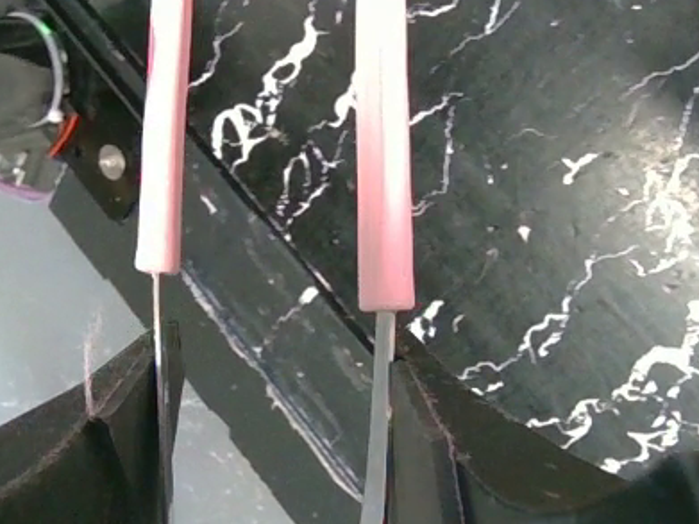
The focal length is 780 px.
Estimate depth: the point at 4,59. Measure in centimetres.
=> approx. 17.8 centimeters
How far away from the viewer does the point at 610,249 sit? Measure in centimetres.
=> approx. 30.4 centimeters
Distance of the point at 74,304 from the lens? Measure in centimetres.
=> approx. 50.6 centimeters
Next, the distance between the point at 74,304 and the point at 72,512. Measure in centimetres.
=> approx. 45.8 centimeters
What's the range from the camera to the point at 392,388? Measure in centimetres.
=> approx. 11.6 centimeters
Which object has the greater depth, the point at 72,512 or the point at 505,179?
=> the point at 505,179
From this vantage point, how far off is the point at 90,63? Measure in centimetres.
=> approx. 42.8 centimeters
